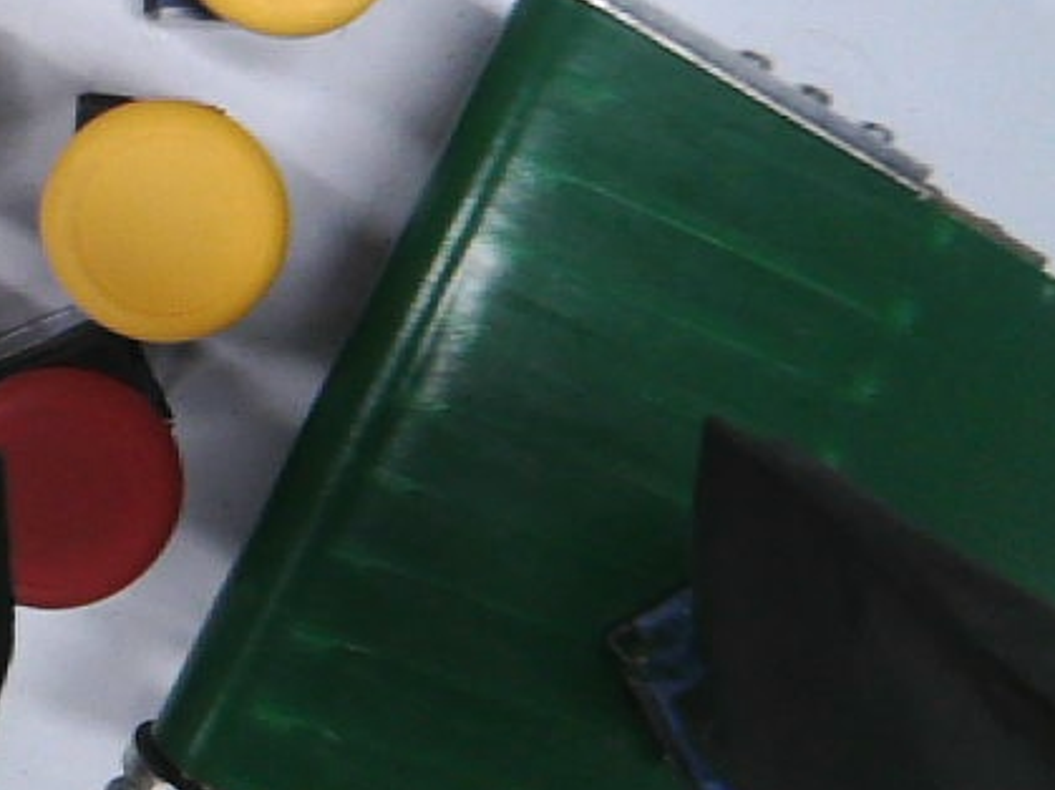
1. Is the yellow mushroom-capped button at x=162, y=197 more than 20 mm in width? Return a boolean.
true
2. To get the yellow mushroom-capped button to the horizontal middle of the wrist-camera image, which way does it need to be moved sideways?
right
